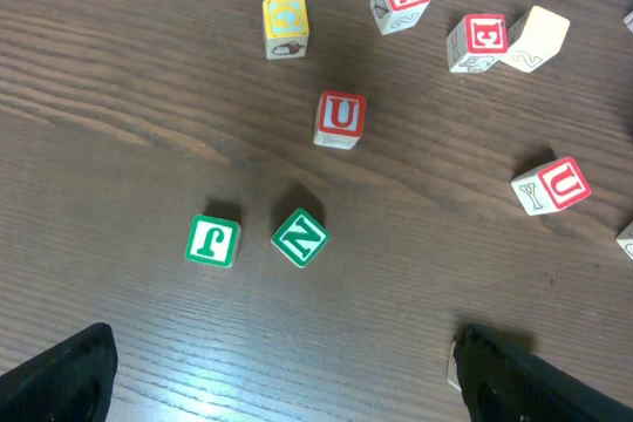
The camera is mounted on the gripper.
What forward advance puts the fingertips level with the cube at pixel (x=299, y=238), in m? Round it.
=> About 0.15 m along the axis.
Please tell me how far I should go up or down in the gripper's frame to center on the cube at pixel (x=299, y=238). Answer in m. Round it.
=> For the arm to point straight at the cube at pixel (x=299, y=238), its up/down shift in gripper coordinates is 0.05 m down.
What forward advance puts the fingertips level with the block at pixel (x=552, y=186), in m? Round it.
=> About 0.17 m along the axis.
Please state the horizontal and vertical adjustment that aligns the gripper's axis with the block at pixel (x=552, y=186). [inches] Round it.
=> It's 7 in to the right and 1 in down.
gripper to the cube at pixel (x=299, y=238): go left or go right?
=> Right, no doubt.
